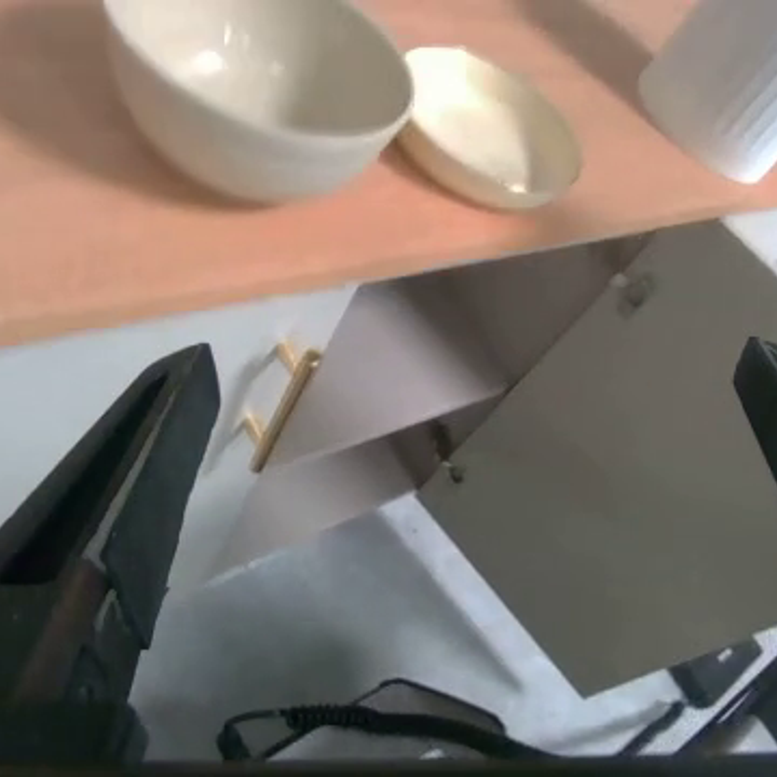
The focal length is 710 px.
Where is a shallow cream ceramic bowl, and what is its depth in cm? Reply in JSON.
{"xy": [266, 85], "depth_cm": 40.0}
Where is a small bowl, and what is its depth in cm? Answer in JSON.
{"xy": [486, 137], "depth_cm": 48.3}
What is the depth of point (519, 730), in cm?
113.3
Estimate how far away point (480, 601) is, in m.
1.196
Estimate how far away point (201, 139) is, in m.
0.302
